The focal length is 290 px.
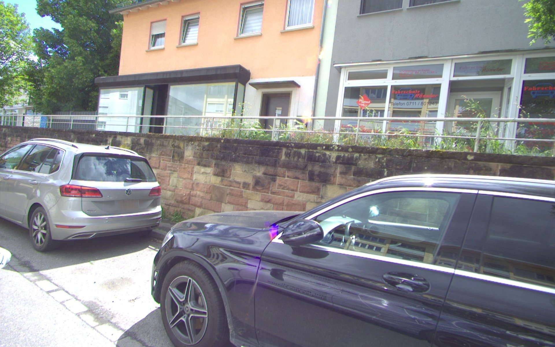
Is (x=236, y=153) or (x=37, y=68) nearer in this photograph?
(x=236, y=153)

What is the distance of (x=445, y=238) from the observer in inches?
109

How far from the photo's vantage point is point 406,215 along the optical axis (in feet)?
5.32

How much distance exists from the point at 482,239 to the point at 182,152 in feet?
19.1

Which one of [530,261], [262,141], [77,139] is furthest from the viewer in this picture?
[77,139]

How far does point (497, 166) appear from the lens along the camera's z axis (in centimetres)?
347

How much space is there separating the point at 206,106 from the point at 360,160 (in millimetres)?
8038

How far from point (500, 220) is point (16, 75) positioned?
27730 millimetres

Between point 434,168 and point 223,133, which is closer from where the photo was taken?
point 434,168

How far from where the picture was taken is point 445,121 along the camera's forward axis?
3.86 metres

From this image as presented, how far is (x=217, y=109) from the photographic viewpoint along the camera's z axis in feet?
34.2

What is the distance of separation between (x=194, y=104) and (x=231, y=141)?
6.35 metres

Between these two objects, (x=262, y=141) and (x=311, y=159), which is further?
(x=262, y=141)

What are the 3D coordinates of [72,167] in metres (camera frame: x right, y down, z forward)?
(-2.93, -0.18, 4.05)

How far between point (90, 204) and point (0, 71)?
24.6 m

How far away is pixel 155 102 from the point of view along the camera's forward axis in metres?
12.6

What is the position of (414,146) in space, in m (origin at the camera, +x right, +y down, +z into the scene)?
(1.98, -0.49, 4.18)

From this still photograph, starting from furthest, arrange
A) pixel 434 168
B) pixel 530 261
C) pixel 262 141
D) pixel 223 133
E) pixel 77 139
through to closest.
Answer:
pixel 77 139 → pixel 223 133 → pixel 262 141 → pixel 434 168 → pixel 530 261

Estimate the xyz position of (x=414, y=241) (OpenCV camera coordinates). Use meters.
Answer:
(1.40, 0.60, 2.95)

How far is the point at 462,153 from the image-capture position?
3816 mm

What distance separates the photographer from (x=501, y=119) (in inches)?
140

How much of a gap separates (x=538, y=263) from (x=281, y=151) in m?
3.53

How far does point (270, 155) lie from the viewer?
508cm
